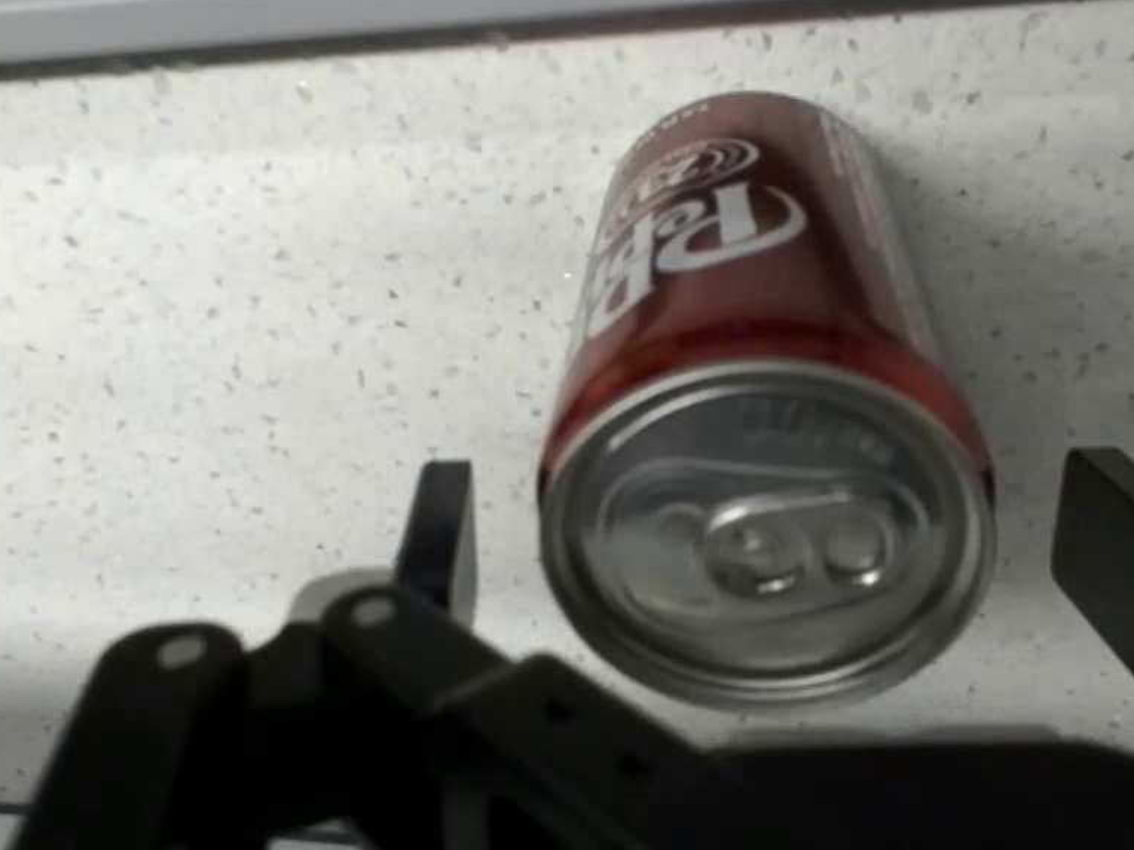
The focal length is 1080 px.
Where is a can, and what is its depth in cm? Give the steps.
Position in the image: (767, 486)
Opposite edges: (555, 409), (956, 390)
Span in pixels = √((956 − 555)² + (409 − 390)²) = 401 px
Real span ≈ 4.7 cm
Depth = focal length × real span / span in pixels = 1080 × 4.7 / 401 = 12.7 cm
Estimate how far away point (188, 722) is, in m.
0.094
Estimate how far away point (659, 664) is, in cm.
13.9
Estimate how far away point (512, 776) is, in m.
0.085
